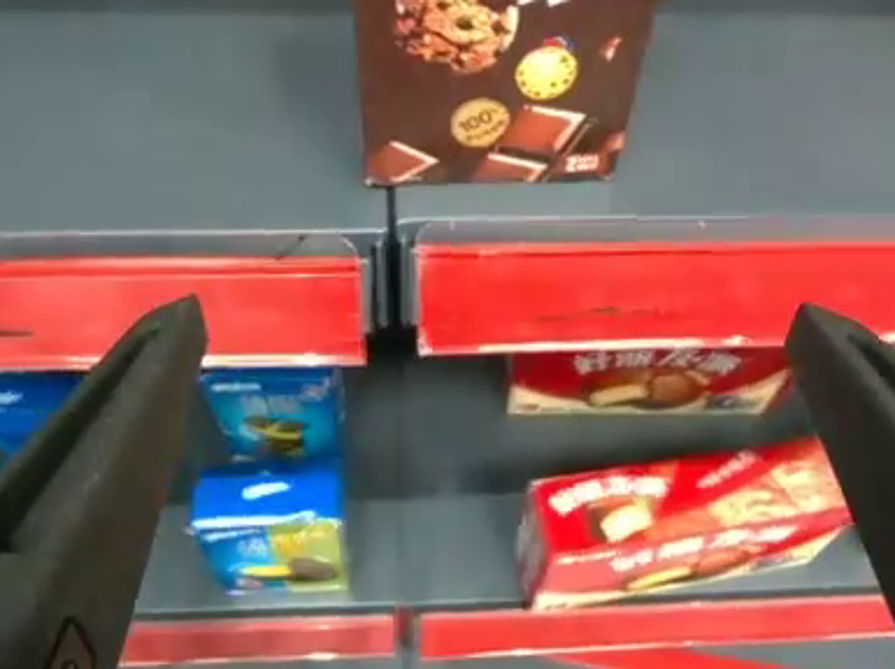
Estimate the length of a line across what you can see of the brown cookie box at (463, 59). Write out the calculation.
Physical span ≈ 9.6 cm
Edges: (359, 59), (642, 59)
Apparent span = 642 - 359 = 283 px
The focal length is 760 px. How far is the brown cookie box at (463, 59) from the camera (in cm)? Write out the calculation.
Depth = focal length · physical span / apparent span = 760 · 9.6 / 283 = 25.8 cm
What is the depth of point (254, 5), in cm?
34.8
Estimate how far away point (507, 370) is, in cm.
66.0
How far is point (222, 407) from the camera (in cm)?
57.8
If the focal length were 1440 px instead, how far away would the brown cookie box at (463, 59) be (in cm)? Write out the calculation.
Depth = focal length · physical span / apparent span = 1440 · 9.6 / 283 = 48.8 cm
